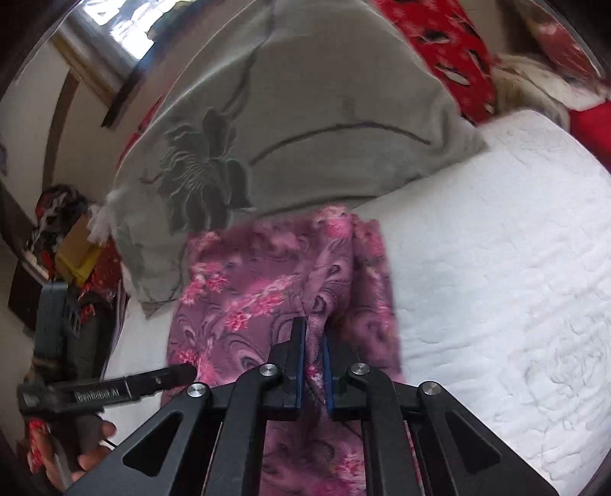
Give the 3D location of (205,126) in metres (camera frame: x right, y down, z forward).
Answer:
(-0.120, -0.154, 0.220)

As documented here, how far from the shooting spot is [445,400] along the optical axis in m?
0.056

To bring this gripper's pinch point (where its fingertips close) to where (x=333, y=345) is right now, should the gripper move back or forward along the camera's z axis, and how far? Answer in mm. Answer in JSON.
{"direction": "back", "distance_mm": 34}

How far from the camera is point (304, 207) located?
0.248 metres

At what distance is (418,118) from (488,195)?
105 mm

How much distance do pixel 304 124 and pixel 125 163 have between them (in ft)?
1.044

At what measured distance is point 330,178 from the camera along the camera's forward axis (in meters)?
0.229

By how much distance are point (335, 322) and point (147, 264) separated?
0.381m

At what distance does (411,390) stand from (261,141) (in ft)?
0.788

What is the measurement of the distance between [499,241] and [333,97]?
0.187 meters

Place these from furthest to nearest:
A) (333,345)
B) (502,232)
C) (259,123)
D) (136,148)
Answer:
(136,148) → (259,123) → (502,232) → (333,345)

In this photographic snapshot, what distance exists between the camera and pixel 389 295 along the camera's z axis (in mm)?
140

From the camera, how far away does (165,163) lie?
0.841 feet

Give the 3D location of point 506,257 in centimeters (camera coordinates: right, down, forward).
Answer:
(12.4, -0.1, 10.8)

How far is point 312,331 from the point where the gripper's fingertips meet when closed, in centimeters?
2.1

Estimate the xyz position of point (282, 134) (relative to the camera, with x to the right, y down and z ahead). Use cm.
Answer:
(-2.7, -12.4, 21.0)

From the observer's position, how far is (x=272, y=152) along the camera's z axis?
0.221 meters

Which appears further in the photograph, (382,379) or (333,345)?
(333,345)

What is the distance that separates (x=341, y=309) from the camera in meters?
0.121

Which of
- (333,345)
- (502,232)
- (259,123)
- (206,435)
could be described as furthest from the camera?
(259,123)

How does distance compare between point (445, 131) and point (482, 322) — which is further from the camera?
point (445, 131)

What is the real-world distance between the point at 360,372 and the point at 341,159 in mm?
199

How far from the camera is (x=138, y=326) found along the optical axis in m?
0.388

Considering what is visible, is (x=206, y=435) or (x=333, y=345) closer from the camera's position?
(x=206, y=435)

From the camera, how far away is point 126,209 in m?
0.318

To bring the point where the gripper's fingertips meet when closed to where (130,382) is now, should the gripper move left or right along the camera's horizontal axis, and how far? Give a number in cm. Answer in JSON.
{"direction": "left", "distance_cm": 13.8}

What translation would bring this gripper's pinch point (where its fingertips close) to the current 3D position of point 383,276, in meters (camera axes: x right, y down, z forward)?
(0.048, -0.025, 0.017)
